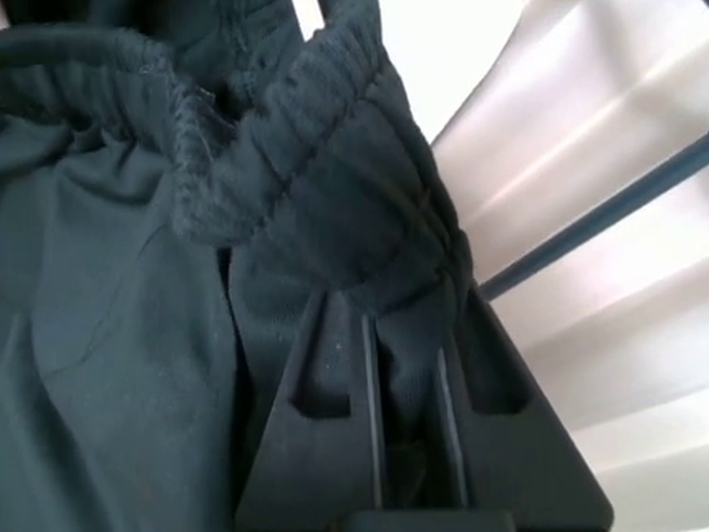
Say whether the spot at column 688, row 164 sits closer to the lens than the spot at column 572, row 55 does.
yes
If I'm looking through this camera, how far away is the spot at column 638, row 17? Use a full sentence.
In this image, the depth of the spot at column 638, row 17 is roughly 57.2 cm.
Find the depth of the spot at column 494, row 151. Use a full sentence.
By my estimate, the spot at column 494, row 151 is 72.4 cm from the camera.
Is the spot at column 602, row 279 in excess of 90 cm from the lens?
no
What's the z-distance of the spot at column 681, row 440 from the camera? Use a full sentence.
The image puts the spot at column 681, row 440 at a depth of 62.2 cm.
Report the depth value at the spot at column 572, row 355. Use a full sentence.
Relative to the camera, the spot at column 572, row 355 sits at a depth of 70.6 cm.
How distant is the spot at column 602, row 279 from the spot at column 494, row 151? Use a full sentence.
The estimated distance from the spot at column 602, row 279 to the spot at column 494, row 151 is 21.5 cm.
